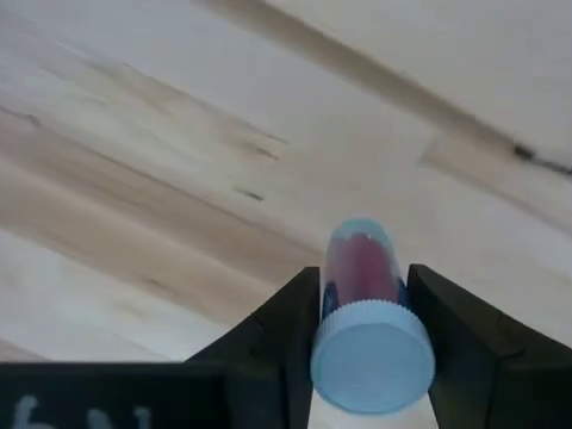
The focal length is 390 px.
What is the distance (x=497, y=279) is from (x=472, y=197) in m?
0.057

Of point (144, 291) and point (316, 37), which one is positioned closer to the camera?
point (316, 37)

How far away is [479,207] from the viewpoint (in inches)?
8.36

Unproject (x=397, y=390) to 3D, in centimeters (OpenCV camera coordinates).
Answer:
(2.3, 3.7, 7.8)

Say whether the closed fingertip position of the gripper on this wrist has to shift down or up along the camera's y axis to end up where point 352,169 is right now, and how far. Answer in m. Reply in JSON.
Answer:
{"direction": "up", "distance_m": 0.044}

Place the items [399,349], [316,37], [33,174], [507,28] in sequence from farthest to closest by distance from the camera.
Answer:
[33,174]
[316,37]
[507,28]
[399,349]

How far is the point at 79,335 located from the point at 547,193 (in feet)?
1.045

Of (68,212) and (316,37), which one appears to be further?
(68,212)

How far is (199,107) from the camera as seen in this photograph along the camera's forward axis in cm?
22.0

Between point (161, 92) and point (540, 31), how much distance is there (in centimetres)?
18.7

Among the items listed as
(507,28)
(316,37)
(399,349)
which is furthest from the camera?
(316,37)

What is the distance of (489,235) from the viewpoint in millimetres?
217

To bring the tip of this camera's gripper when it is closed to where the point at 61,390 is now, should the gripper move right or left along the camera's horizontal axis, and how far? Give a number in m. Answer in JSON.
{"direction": "left", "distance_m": 0.042}

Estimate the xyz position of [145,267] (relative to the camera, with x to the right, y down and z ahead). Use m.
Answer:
(-0.089, 0.034, 0.259)

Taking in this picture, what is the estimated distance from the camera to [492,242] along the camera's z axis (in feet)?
0.714

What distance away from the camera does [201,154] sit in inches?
9.00

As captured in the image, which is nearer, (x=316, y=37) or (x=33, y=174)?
(x=316, y=37)

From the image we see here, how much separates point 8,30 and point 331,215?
0.203 m

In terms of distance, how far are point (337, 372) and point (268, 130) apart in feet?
0.531

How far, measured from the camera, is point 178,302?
0.865 feet

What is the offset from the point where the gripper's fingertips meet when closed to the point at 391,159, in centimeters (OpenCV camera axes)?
(3.8, -5.0, 10.5)

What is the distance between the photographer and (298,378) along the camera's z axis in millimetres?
77

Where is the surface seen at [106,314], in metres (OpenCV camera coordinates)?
(-0.121, 0.068, 0.275)

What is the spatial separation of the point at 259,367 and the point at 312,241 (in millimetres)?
182

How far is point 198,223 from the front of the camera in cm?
24.3

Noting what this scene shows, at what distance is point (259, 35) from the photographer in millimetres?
203

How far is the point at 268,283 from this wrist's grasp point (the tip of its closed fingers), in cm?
14.7
